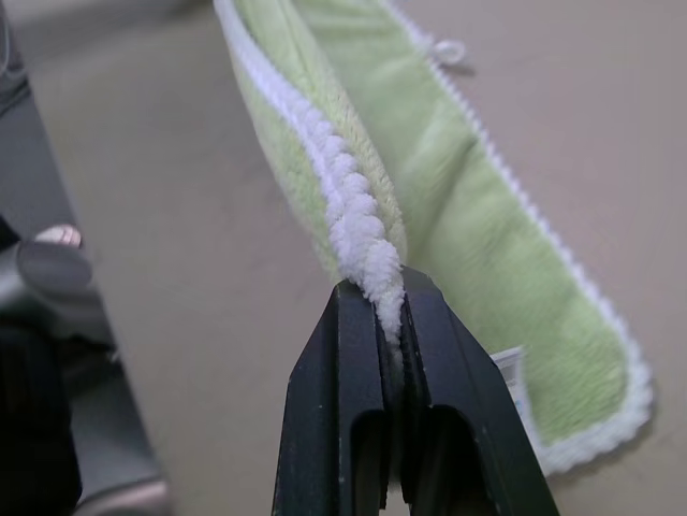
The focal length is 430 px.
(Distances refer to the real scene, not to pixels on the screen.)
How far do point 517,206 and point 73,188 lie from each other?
0.25 metres

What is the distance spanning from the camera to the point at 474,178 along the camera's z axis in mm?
206

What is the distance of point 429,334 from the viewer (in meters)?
0.07

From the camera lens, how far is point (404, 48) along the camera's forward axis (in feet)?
0.81

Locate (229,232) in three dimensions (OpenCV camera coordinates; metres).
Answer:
(-0.055, -0.013, 0.214)

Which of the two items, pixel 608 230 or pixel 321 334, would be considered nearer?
pixel 321 334

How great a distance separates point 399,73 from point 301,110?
0.14 m

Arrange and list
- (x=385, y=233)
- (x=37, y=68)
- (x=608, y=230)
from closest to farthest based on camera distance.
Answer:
1. (x=385, y=233)
2. (x=608, y=230)
3. (x=37, y=68)

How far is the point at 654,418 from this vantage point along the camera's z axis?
0.476ft

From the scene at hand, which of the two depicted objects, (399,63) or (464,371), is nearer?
(464,371)

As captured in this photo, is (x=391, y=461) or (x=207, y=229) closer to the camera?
(x=391, y=461)

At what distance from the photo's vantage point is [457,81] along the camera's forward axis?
0.25 m

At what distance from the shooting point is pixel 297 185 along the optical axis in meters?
0.11

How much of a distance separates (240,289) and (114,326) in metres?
0.06

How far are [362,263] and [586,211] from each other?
6.35 inches

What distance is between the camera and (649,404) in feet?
0.48

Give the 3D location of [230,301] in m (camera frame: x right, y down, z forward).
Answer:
(-0.050, 0.020, 0.197)

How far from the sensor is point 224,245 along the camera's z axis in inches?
8.31

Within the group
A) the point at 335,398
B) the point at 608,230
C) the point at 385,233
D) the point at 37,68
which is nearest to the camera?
the point at 335,398

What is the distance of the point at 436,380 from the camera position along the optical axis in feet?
0.20

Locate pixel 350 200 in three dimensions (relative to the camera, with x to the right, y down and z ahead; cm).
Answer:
(0.3, -1.2, 9.2)

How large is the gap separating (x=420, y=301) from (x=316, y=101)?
2.91 inches

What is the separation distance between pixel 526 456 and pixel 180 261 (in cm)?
18.7
